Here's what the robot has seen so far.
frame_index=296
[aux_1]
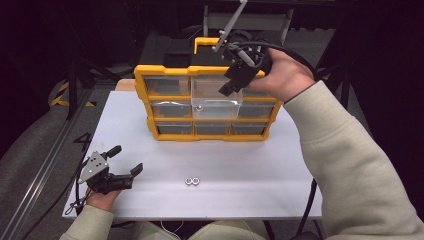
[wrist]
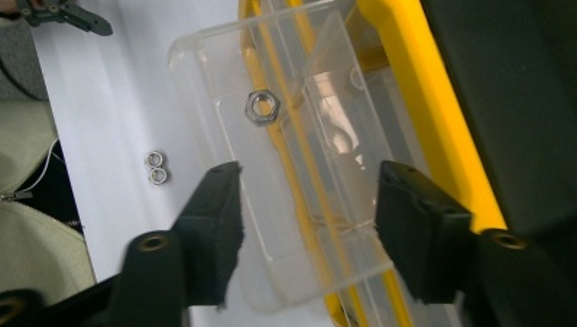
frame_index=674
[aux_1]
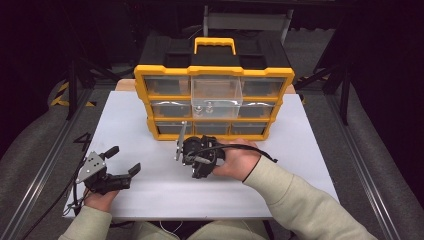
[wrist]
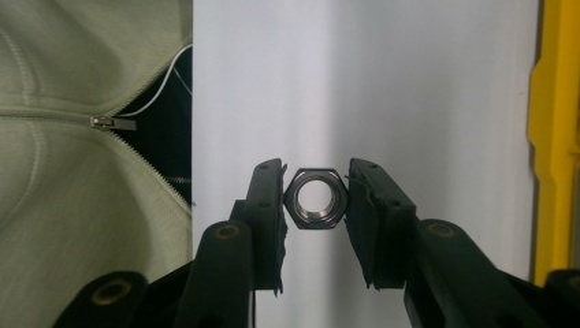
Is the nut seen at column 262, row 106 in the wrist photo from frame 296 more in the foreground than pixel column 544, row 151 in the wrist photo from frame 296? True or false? false
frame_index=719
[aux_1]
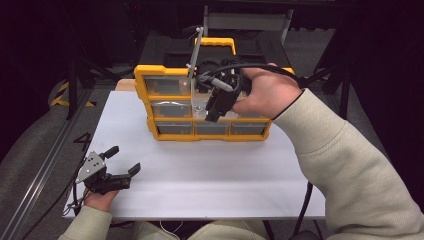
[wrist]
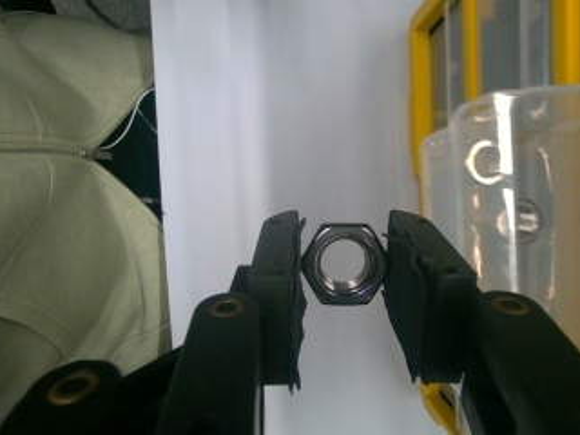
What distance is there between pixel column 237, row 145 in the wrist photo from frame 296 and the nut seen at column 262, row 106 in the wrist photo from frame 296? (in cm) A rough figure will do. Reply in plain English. Close to 23 cm.
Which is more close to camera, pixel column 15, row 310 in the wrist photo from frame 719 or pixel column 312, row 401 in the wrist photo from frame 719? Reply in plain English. Pixel column 15, row 310 in the wrist photo from frame 719 is nearer the lens.
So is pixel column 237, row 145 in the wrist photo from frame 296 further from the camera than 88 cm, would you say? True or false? false
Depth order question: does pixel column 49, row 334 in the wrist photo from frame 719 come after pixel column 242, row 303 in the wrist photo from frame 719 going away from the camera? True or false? true
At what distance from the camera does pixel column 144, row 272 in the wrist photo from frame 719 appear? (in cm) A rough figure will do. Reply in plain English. 43 cm from the camera.
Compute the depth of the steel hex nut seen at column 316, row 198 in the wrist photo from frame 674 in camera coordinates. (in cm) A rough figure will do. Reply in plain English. It's roughly 22 cm from the lens.
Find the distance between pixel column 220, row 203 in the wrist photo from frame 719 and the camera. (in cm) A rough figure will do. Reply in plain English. 40 cm from the camera.
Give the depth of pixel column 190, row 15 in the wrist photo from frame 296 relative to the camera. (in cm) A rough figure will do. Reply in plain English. It's roughly 43 cm from the lens.
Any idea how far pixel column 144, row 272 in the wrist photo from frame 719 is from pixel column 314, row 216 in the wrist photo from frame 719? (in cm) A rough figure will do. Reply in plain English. It's about 19 cm.
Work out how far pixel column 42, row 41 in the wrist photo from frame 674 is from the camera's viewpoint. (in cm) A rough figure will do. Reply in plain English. Around 20 cm.
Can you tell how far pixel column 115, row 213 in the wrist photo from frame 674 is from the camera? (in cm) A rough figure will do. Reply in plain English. It's roughly 23 cm from the lens.
